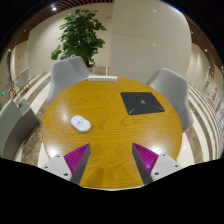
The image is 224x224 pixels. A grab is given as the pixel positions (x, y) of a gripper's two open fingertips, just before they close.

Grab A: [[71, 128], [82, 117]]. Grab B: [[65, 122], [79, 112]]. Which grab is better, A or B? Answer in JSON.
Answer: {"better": "A", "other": "misses"}

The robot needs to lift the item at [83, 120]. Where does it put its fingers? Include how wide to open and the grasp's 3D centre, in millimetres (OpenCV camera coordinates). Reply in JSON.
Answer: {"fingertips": [[73, 130], [88, 120]], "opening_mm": 84, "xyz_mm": [-138, 60, 370]}

